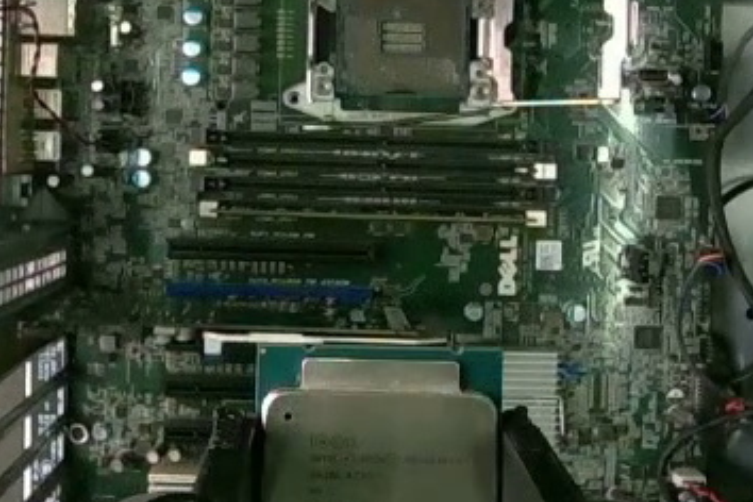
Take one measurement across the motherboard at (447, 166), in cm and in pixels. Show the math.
True span ≈ 29.3 cm
Edges: (40, 173), (699, 162)
Span in pixels = sqrt((699 - 40)^2 + (173 - 162)^2) = 659 px
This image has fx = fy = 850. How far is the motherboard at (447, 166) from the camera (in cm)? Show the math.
Depth = focal length * true span / span in pixels = 850 * 29.3 / 659 = 37.8 cm
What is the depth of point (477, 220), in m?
0.366
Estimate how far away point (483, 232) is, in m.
0.376
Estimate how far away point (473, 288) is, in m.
0.378
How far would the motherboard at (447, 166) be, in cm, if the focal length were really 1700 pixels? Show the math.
Depth = focal length * true span / span in pixels = 1700 * 29.3 / 659 = 75.6 cm
